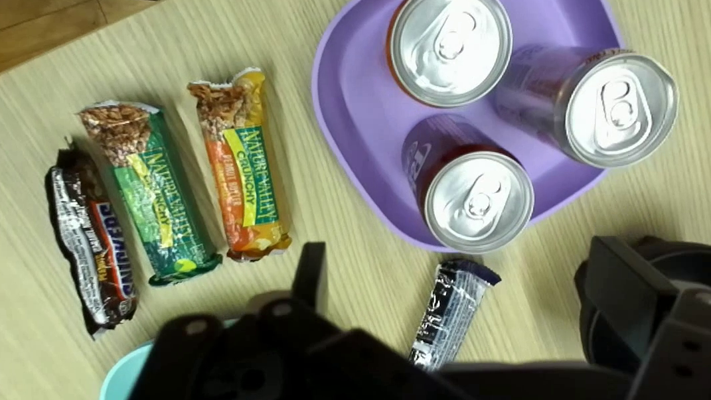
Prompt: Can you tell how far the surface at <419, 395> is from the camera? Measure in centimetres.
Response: 7.8cm

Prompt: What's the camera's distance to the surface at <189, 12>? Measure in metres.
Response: 0.308m

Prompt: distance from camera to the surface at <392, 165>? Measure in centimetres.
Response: 33.9cm

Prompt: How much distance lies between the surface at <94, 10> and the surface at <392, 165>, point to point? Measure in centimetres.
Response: 91.6cm

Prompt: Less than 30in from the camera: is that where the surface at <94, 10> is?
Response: no

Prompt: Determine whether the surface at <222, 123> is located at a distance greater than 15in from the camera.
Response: no

